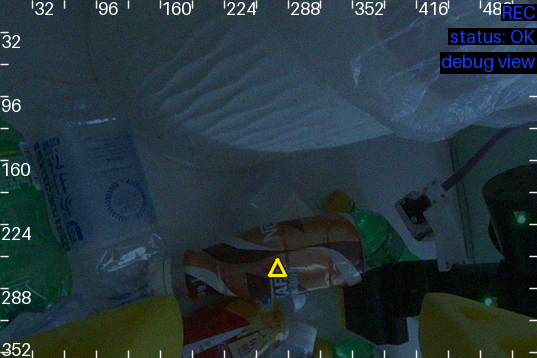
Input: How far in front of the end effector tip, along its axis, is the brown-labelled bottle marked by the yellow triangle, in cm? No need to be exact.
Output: Looks like 18 cm.
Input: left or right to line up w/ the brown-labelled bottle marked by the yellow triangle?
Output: Should be left.
